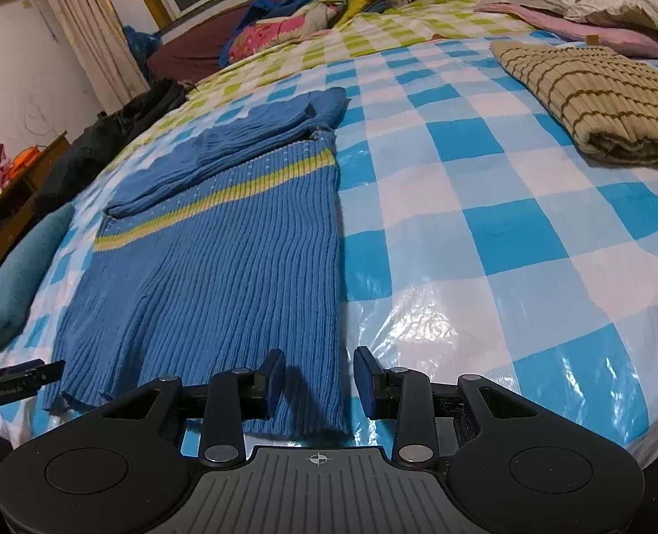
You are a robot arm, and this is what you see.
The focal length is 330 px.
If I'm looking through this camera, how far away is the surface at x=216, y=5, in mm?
1670 mm
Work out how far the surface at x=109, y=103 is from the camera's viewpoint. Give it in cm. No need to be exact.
183 cm
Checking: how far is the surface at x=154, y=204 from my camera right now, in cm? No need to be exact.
36 cm
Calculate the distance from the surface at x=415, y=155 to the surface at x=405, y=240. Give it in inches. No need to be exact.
4 in
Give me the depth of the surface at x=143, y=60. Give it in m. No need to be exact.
1.82 m
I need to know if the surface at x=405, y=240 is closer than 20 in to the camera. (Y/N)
Y
